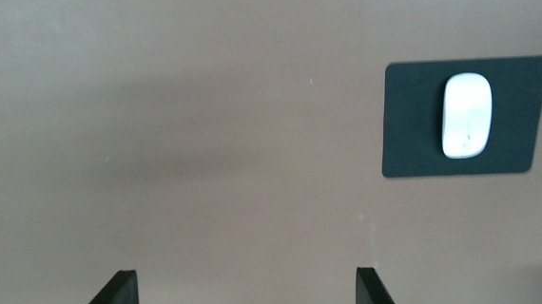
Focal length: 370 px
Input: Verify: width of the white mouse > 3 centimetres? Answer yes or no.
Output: yes
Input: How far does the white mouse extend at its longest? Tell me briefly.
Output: The longest measurement of the white mouse is around 11.0 centimetres.
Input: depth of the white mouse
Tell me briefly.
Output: Along the camera's viewing axis, the white mouse is 46.5 centimetres out.
